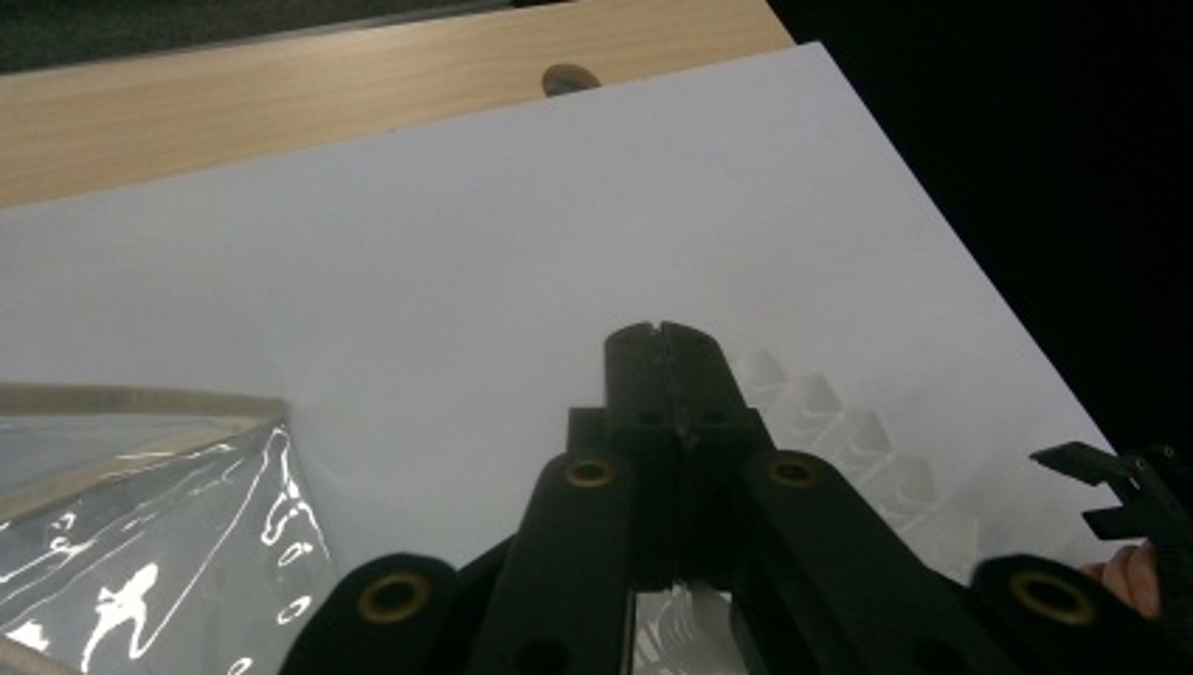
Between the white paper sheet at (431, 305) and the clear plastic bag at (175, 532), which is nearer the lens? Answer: the clear plastic bag
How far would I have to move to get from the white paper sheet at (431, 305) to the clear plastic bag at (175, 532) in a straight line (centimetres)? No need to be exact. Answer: approximately 16 cm
